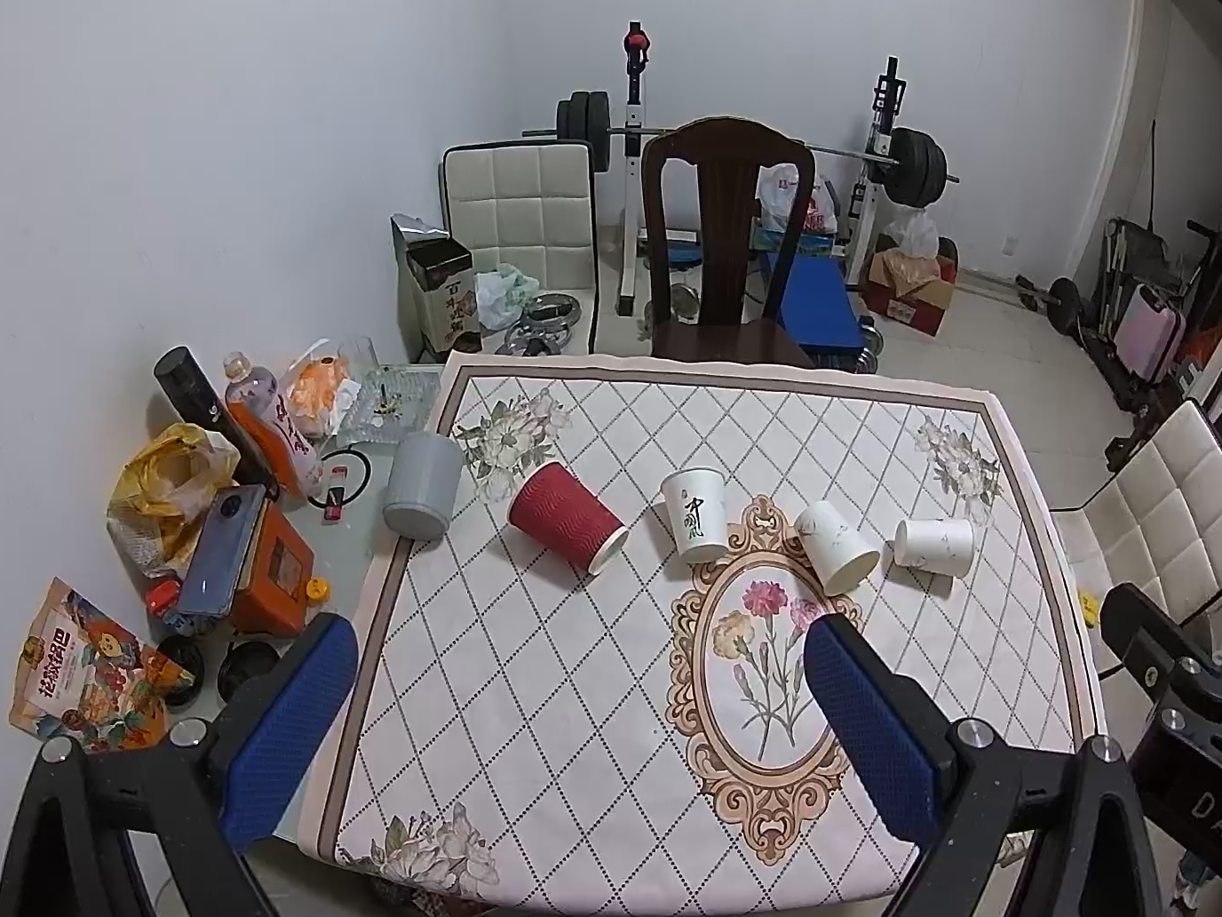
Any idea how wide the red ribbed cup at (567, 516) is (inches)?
2.9

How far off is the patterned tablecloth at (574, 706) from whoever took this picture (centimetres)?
48.7

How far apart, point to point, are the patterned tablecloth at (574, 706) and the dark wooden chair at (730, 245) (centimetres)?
111.9

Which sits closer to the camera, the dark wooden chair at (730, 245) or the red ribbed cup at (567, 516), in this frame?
red ribbed cup

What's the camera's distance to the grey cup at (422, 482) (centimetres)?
58.0

